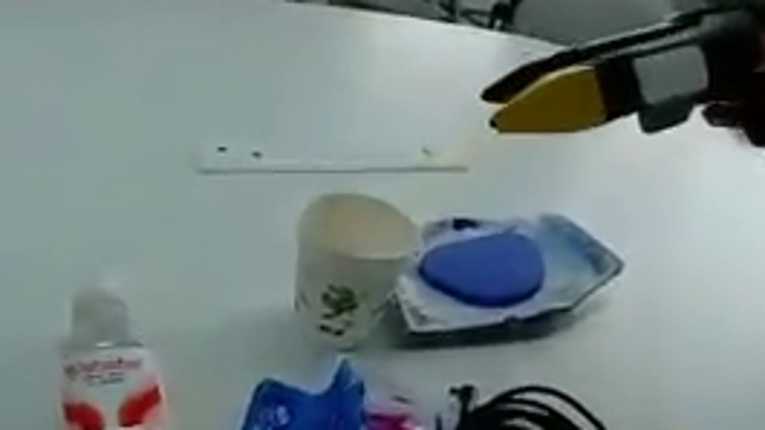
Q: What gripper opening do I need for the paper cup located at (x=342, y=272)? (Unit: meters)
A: I'd say 0.061 meters.
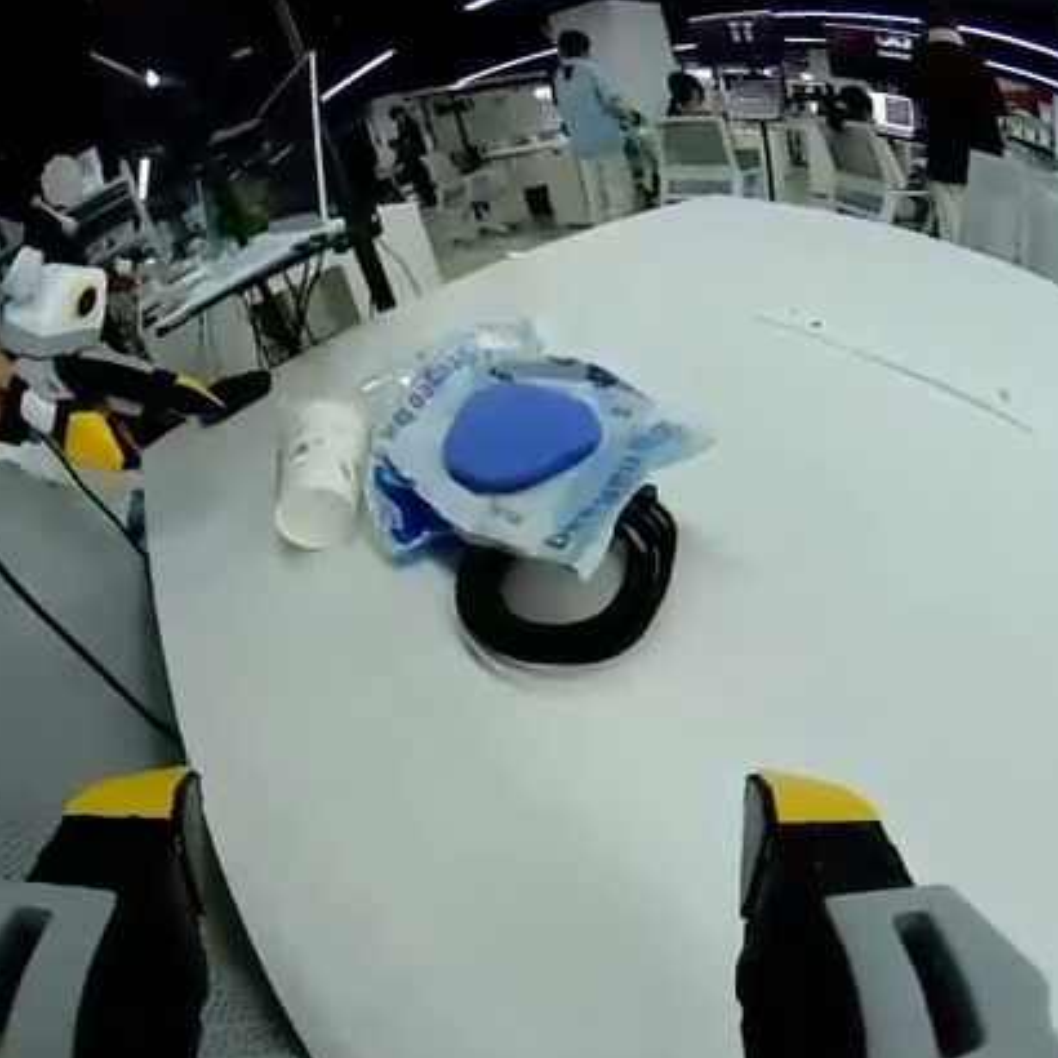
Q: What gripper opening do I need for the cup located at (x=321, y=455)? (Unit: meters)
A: I'd say 0.053 meters.
